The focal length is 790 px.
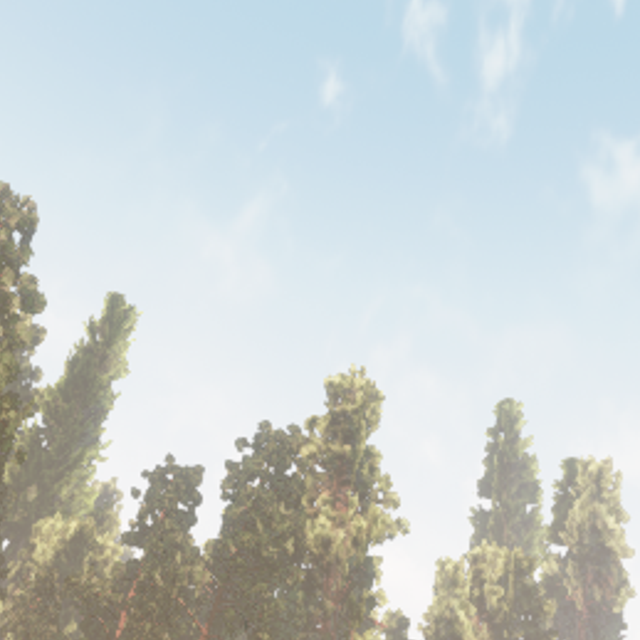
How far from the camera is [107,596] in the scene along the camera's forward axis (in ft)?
264

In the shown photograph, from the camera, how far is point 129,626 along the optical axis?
7834 cm

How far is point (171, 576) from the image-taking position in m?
78.9

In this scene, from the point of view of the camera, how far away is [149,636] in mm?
76487

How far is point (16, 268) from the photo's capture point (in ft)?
253
